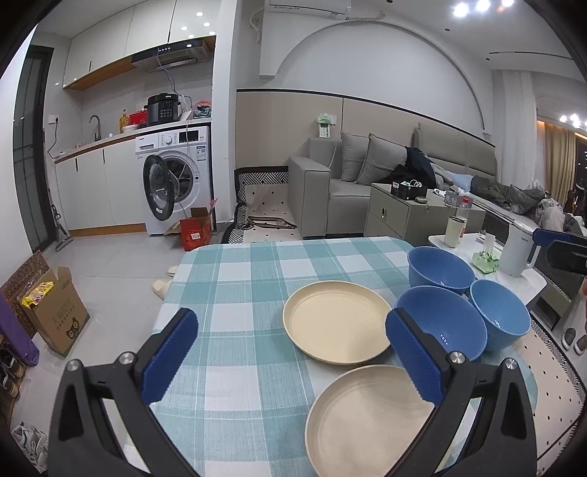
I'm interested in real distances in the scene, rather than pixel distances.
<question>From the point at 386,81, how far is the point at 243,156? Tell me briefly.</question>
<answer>Estimated: 176 cm.</answer>
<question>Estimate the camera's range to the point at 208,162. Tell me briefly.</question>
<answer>150 cm or so.</answer>
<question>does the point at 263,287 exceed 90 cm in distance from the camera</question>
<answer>no</answer>
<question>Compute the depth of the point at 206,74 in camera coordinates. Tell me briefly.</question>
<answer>Around 160 cm.</answer>
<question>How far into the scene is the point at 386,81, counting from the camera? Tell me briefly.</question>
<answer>Close to 181 cm.</answer>
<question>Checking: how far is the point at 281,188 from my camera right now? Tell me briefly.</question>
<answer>222 cm, roughly.</answer>
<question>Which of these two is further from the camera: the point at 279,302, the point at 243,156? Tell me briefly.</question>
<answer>My answer is the point at 243,156.</answer>
